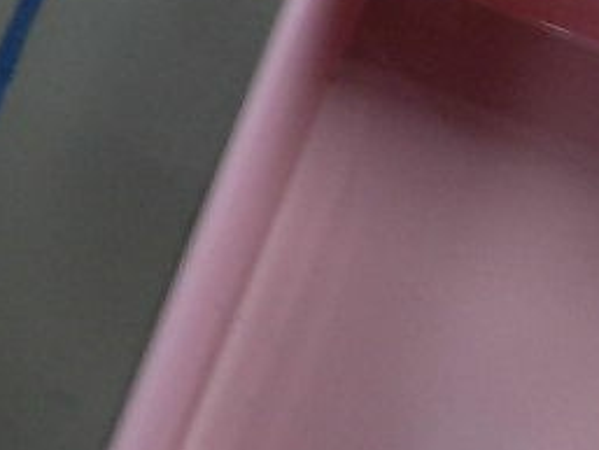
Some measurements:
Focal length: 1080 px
Looking at this photo, what's the depth of the surface at (127,78)?
Around 37.4 cm
Which is farther away in this picture, the surface at (406,392) or the surface at (164,336)?
The surface at (406,392)
Estimate depth: the surface at (416,369).
Around 37.3 cm
What is the distance between the camera and the surface at (516,392)?
Around 37.1 cm
Quick check: how far is the surface at (406,392) from the surface at (516,392)?
Around 3.5 cm
Estimate the camera's range to the surface at (148,33).
Around 37.2 cm
What's the depth to the surface at (402,54)?
Around 36.5 cm
